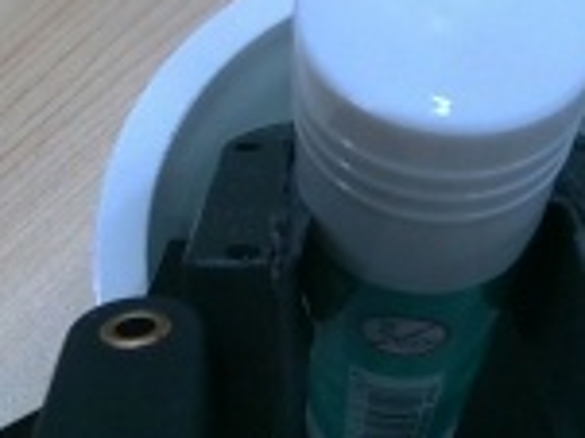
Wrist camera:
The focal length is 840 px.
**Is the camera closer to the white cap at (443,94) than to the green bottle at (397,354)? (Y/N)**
Y

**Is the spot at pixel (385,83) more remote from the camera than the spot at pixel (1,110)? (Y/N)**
N

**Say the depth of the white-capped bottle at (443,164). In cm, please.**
The camera is 6.7 centimetres from the white-capped bottle at (443,164).

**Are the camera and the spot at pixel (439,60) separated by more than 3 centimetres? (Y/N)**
Y

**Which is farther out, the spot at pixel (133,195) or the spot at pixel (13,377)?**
Looks like the spot at pixel (13,377).

